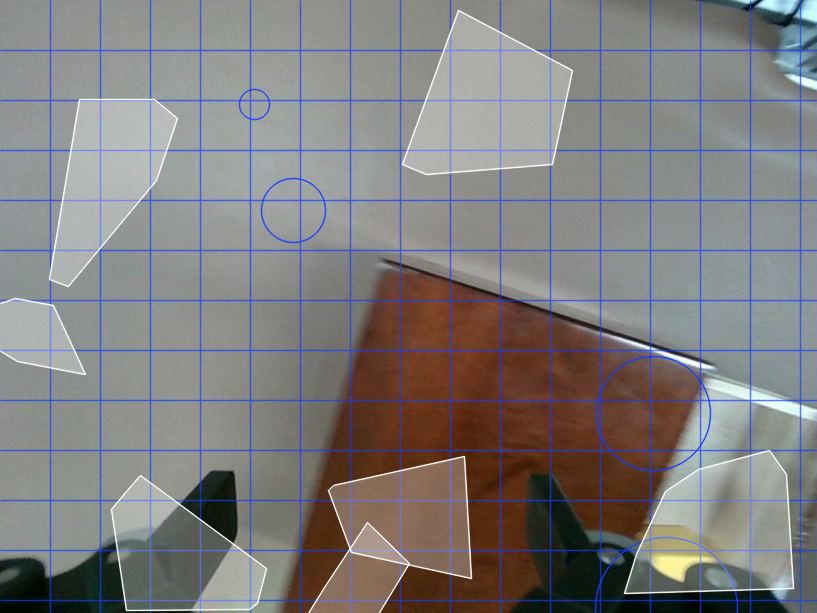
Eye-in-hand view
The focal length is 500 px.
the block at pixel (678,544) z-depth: 17.4 inches.
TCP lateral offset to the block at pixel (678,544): Right 9.8 inches.
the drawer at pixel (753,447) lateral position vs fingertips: Right 12.5 inches.
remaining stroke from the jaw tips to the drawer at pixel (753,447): 10.7 inches.
